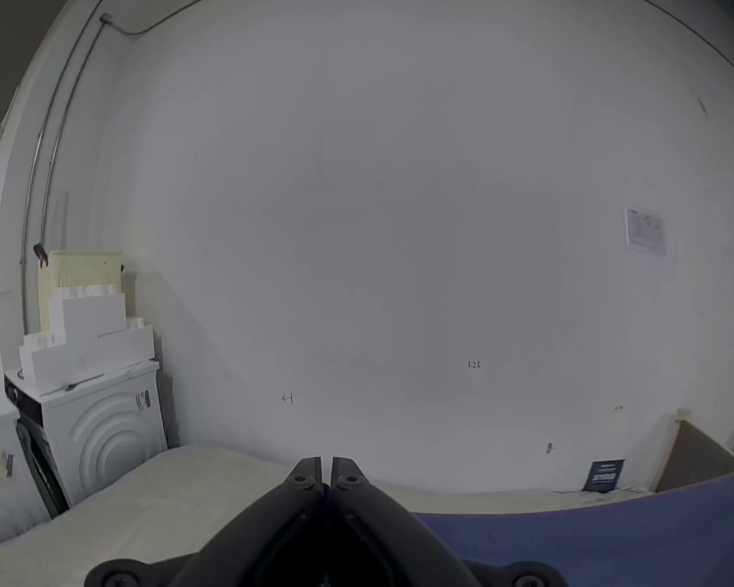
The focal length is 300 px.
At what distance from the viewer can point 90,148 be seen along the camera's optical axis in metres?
1.191

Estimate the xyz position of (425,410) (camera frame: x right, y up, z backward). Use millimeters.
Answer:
(201, -379, -922)

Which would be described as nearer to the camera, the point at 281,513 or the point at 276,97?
the point at 281,513

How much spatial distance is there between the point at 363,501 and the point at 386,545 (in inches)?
0.76

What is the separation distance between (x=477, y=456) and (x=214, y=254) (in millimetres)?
1237

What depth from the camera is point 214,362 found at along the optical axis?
3.557ft

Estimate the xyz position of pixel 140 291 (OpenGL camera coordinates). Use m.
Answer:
(-1.088, 0.042, -1.169)

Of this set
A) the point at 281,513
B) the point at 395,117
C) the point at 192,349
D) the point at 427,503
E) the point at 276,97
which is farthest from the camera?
the point at 192,349

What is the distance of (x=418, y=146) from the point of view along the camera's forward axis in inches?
36.21

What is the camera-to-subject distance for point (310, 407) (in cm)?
100.0

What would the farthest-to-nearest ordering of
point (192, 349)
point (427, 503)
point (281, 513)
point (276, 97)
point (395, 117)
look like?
point (192, 349) → point (276, 97) → point (395, 117) → point (427, 503) → point (281, 513)

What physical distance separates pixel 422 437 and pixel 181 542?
81.2 cm

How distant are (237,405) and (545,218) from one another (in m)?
1.314

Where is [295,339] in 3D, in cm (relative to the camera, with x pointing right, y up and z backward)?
(-24.8, -16.1, -101.1)

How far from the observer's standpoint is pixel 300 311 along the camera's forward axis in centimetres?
100.6

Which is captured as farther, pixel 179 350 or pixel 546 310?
pixel 179 350

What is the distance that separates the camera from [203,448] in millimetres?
965

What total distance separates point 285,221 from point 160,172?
0.776 m

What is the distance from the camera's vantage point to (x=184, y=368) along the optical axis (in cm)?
112.0

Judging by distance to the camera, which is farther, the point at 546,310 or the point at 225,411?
the point at 225,411

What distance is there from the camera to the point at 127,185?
3.897 feet

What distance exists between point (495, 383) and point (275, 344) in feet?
2.524

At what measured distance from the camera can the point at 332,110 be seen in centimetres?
97.3
